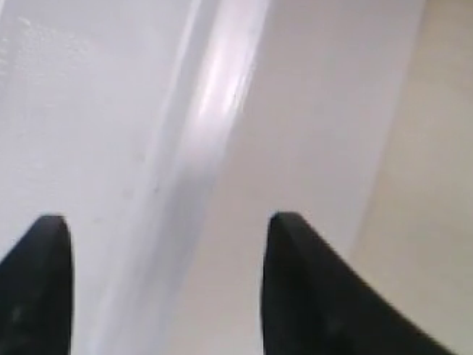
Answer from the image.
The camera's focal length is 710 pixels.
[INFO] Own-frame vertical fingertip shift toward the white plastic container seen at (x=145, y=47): up
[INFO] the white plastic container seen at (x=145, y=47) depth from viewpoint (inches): 7
